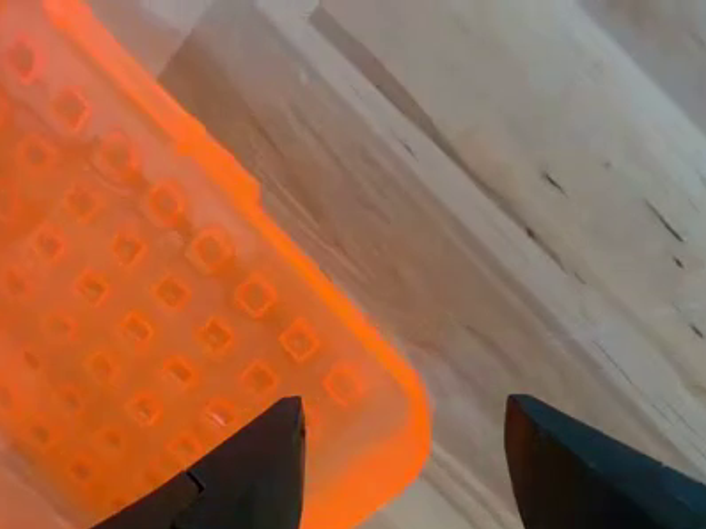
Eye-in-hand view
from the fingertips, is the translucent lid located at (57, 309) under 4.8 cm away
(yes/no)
no
